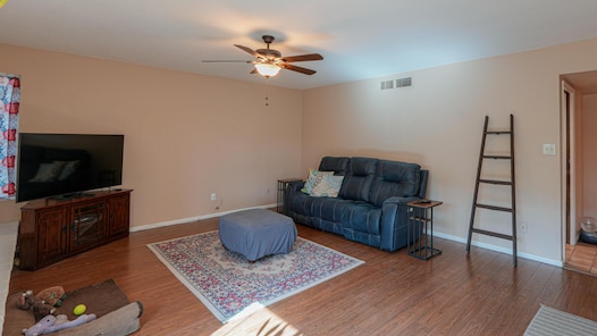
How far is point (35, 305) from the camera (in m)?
2.32
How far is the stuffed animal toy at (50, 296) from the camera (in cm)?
248.0
